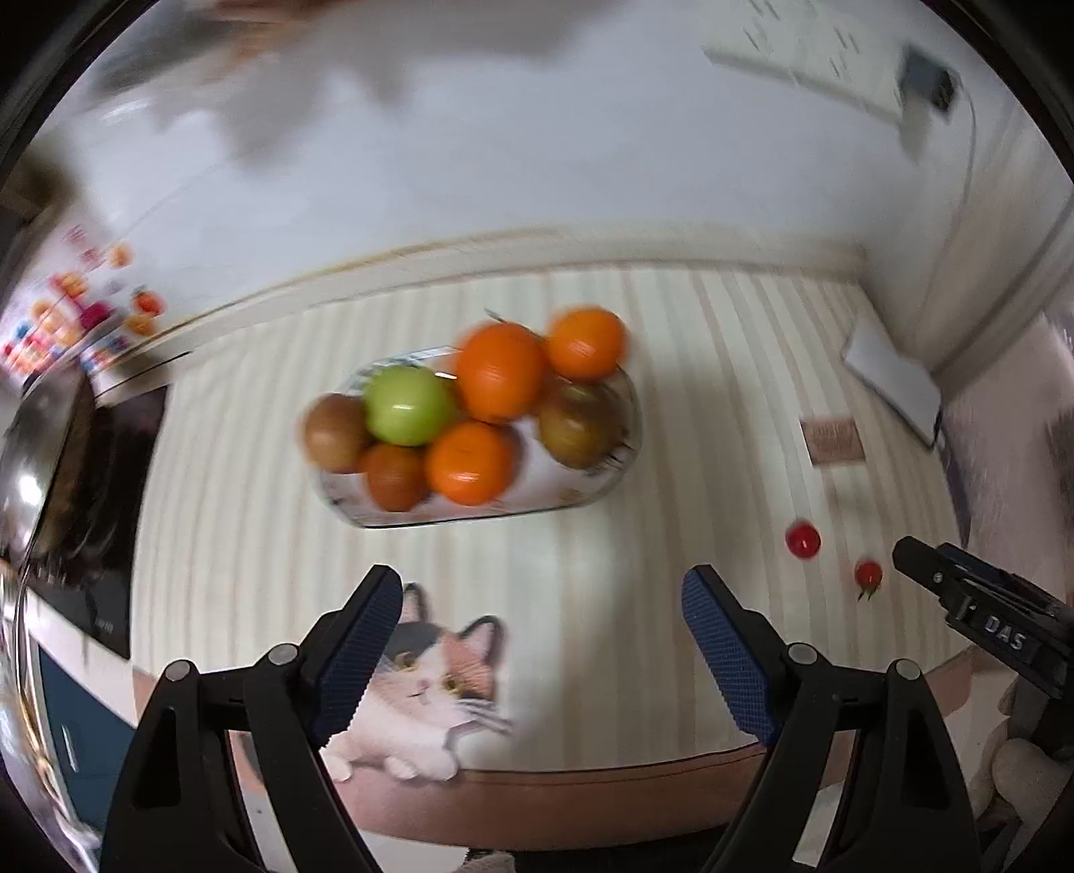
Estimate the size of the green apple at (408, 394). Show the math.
True span ≈ 5.8 cm
Opposite edges: (403, 364), (418, 446)
Span in the image = √((418 - 403)² + (446 - 364)²) = 83 px
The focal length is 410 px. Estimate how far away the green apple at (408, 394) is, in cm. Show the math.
Depth = focal length · true span / span in the image = 410 · 5.8 / 83 = 28.7 cm
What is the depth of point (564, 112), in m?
0.26
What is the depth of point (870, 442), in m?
0.31
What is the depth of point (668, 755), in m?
0.23
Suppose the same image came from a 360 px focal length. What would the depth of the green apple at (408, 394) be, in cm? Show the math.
Depth = focal length · true span / span in the image = 360 · 5.8 / 83 = 25.2 cm
